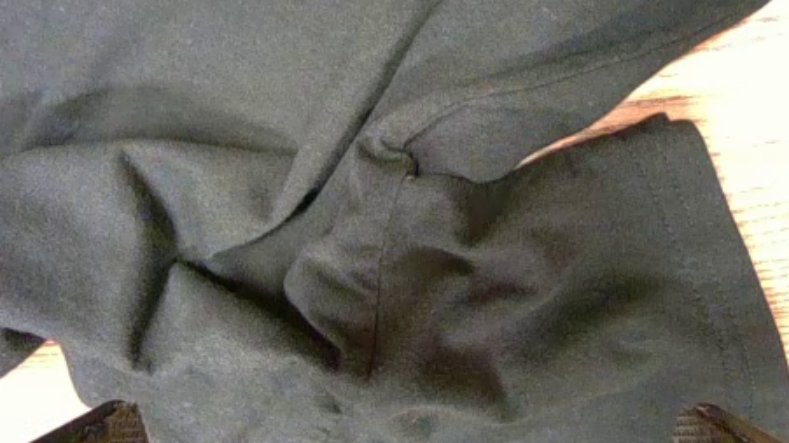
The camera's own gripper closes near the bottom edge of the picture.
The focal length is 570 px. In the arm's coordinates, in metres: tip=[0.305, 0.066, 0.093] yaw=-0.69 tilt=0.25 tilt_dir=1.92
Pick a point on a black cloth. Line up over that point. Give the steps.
Black cloth: pixel (205, 112)
Where the gripper would land: (476, 242)
Offset right in the image ≈ -0.097 m
Offset up in the image ≈ 0.039 m
Image right, in the arm's axes = (cos(yaw), sin(yaw)) = (cos(-0.69), sin(-0.69)) = (0.771, -0.637)
Image up, in the arm's axes = (-sin(yaw), cos(yaw)) = (0.637, 0.771)
Move = offset right * image right + offset up * image up = -0.097 * (0.771, -0.637) + 0.039 * (0.637, 0.771) = (-0.050, 0.092) m
Goal = tip + move = (0.305, 0.066) + (-0.050, 0.092) = (0.255, 0.158) m
Distance to move = sqrt((-0.050)^2 + 0.092^2) = 0.105 m
Already lined up (within 0.02 m)? 0.105 >= 0.02, so no
